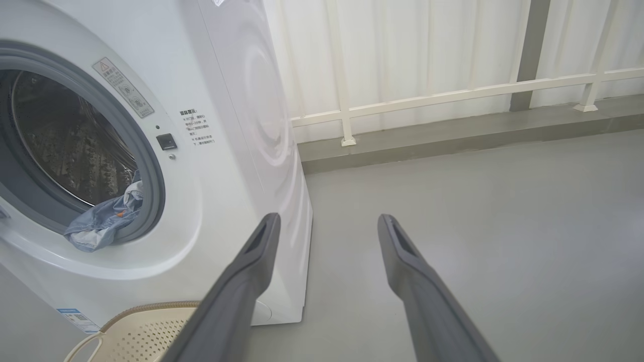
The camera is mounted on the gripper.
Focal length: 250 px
nearer item, point (x=399, y=58) vs point (x=327, y=133) - point (x=399, y=58)
deeper object, point (x=180, y=70) vs point (x=366, y=32) - point (x=366, y=32)
point (x=279, y=308) depth - 55.9 centimeters
depth to point (x=489, y=249) - 67.9 centimeters
point (x=279, y=308) to point (x=366, y=32) dist - 110.1 centimeters
point (x=111, y=107) depth - 33.3 centimeters
